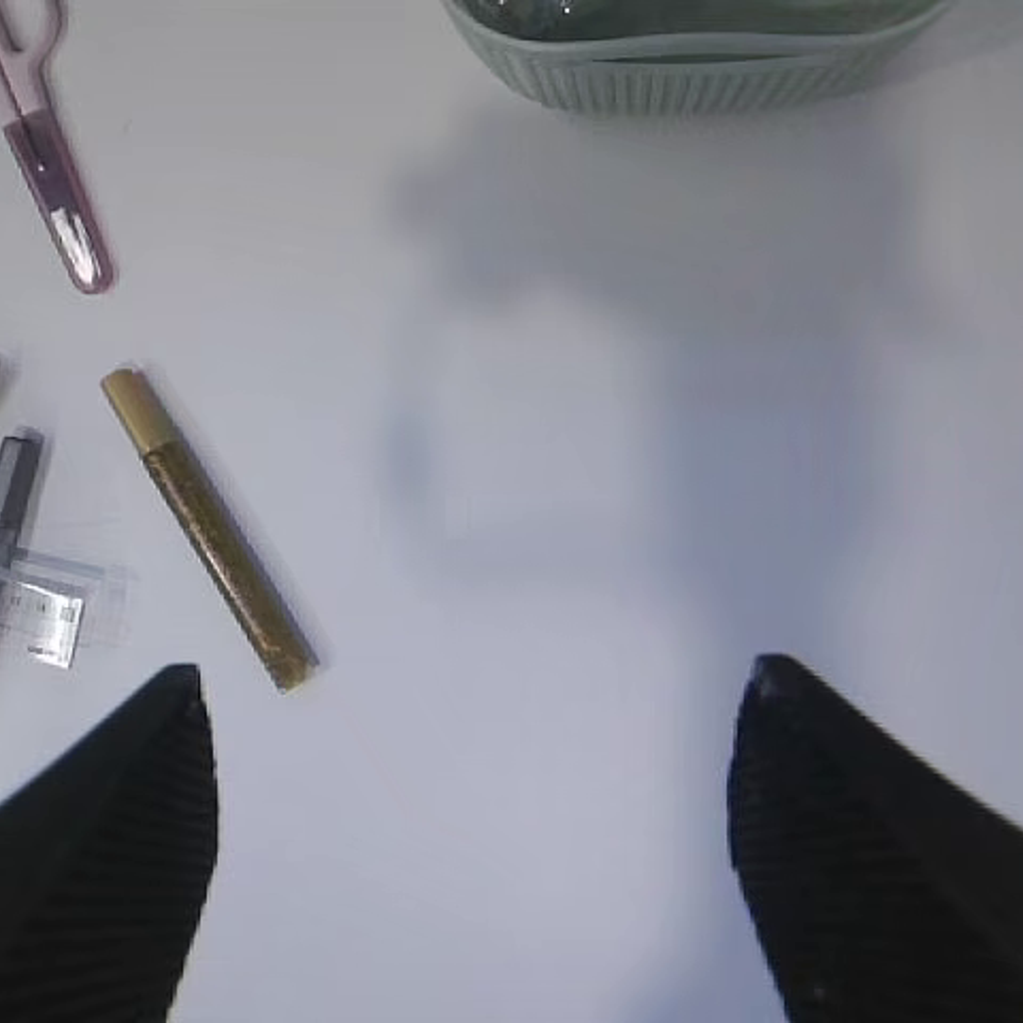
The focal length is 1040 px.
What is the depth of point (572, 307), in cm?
36.7
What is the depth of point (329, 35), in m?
0.38
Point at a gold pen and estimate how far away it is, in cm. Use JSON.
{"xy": [209, 529], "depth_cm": 37.4}
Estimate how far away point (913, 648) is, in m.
0.35
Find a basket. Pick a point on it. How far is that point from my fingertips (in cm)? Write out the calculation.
Where the fingertips would meet: at (465, 689), depth ≈ 12.1 cm
Basket: at (687, 62), depth ≈ 28.1 cm
Forward = object depth − fingertip depth = 28.1 − 12.1 = 16.0 cm
Right of the fingertips ≈ 5.8 cm
Down from the fingertips ≈ -13.4 cm
Distance = √(forward² + right² + down²) = √(16.0² + 5.8² + (-13.4)²) = 21.7 cm
